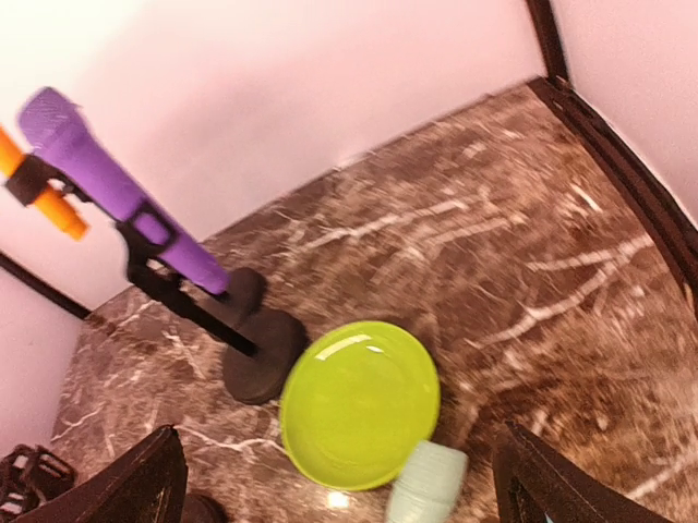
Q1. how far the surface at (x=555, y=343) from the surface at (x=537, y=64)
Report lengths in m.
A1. 0.411 m.

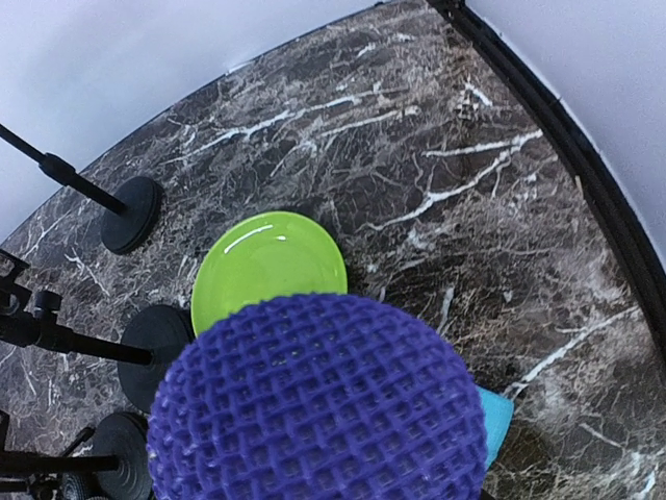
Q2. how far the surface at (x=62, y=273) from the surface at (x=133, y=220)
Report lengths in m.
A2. 0.196 m.

